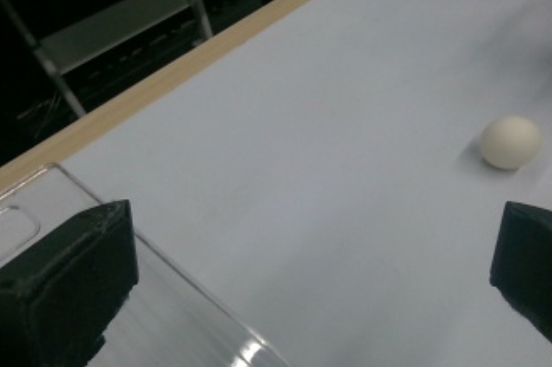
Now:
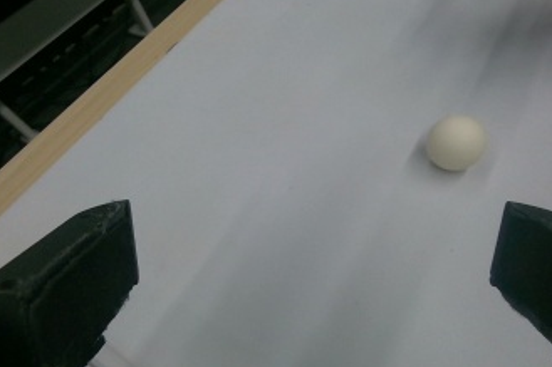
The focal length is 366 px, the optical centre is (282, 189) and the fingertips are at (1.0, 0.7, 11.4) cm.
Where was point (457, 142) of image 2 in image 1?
[510, 142]
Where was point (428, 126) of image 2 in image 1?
[484, 125]
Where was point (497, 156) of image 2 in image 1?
[551, 157]
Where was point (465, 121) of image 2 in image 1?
[523, 120]
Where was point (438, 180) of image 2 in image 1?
[488, 176]
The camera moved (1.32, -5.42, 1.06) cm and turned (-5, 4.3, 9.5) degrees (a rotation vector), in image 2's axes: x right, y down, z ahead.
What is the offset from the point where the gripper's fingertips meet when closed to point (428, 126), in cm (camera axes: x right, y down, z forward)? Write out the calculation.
Match in image 1: (484, 125)
Lens distortion: small
Without the rotation = (484, 125) rotated by (5, -4.3, -9.5) degrees = (438, 65)
Parallax in y = 65 - 126 = -61 px
Pixels from centre = 65 - 189 = -124 px
Depth = (focal length · move down - pixels from centre · move ahead) / parallax = (366 · (-5.42) - (-124) · 1.06) / (-61) = (-1983.72 - (-131.44)) / (-61) = -1852.28 / (-61) = 30.4 cm
Right of the camera = (x - centre x) · depth / focal length = (428 - 282) · 30.4 / 366 = 12.1 cm
Down from the camera = (y - centre y) · depth / focal length = (126 - 189) · 30.4 / 366 = -5.2 cm
Offset = (right, down, depth) - fingertips = (12.1, -5.2, 30.4) - (1.0, 0.7, 11.4) = (11.1, -5.9, 19.0) cm
Would closing now pinch that exact spot? no
